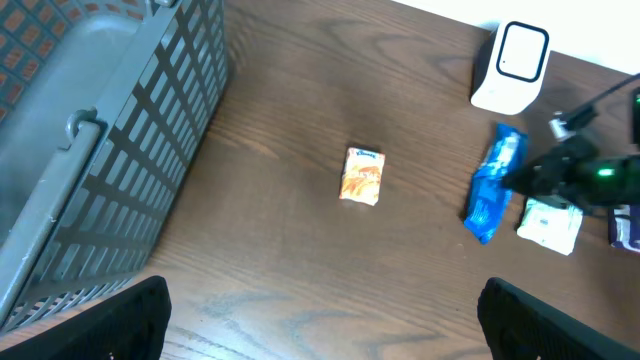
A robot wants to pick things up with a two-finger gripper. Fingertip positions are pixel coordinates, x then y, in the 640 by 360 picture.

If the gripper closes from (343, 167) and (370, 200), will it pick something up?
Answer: No

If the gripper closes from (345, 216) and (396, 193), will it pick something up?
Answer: No

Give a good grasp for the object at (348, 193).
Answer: [[335, 173], [382, 183]]

